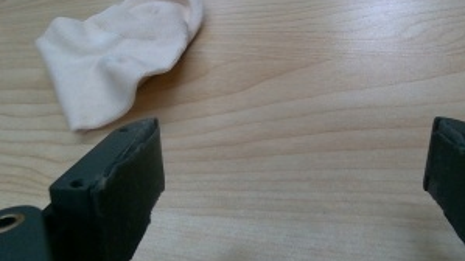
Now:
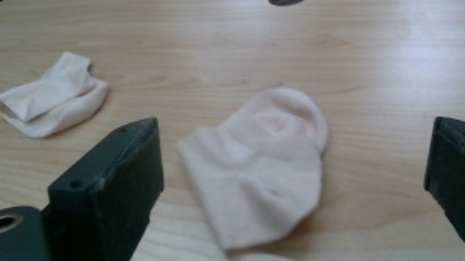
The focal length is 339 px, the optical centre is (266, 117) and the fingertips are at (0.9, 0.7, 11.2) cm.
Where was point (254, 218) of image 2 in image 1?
[108, 96]
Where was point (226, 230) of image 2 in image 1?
[77, 111]
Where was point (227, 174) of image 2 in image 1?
[85, 59]
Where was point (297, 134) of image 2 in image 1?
[170, 17]
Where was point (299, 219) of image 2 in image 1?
[140, 79]
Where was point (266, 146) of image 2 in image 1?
[131, 28]
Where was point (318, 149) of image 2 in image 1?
[186, 26]
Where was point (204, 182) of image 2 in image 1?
[59, 70]
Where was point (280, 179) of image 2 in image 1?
[141, 55]
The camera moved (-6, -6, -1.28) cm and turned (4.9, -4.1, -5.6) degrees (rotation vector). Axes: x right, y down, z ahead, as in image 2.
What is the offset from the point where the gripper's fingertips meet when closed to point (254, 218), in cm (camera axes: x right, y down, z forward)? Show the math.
Same point in image 1: (108, 96)
Lens distortion: small
With the camera's turn undone = (108, 96) rotated by (-4.9, 4.1, 5.6) degrees = (138, 112)
Disparity in x = 138 - 254 = -116 px
Pixels from centre = 138 - 266 = -128 px
Depth = (focal length * move right - pixels from centre * move ahead) / disparity = (339 * (-6) - (-128) * (-1.28)) / (-116) = (-2034 - 163.84) / (-116) = -2197.84 / (-116) = 18.9 cm
Right of the camera = (x - centre x) * depth / focal length = (254 - 266) * 18.9 / 339 = -0.7 cm
Down from the camera = (y - centre y) * depth / focal length = (218 - 117) * 18.9 / 339 = 5.6 cm
From the fingertips = (right, down, depth) - fingertips = (-0.7, 5.6, 18.9) - (0.9, 0.7, 11.2) = (-1.6, 4.9, 7.7) cm
Between the fingers? no
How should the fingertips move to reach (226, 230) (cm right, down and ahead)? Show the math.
Same point in image 1: (77, 111)
Lens distortion: small
With the camera's turn undone = (77, 111) rotated by (-4.9, 4.1, 5.6) degrees = (108, 123)
Disparity in x = 108 - 226 = -118 px
Pixels from centre = 108 - 266 = -158 px
Depth = (focal length * move right - pixels from centre * move ahead) / disparity = (339 * (-6) - (-158) * (-1.28)) / (-118) = (-2034 - 202.24) / (-118) = -2236.24 / (-118) = 19.0 cm
Right of the camera = (x - centre x) * depth / focal length = (226 - 266) * 19.0 / 339 = -2.2 cm
Down from the camera = (y - centre y) * depth / focal length = (230 - 117) * 19.0 / 339 = 6.3 cm
From the fingertips = (right, down, depth) - fingertips = (-2.2, 6.3, 19.0) - (0.9, 0.7, 11.2) = (-3.1, 5.6, 7.8) cm
Between the fingers? no
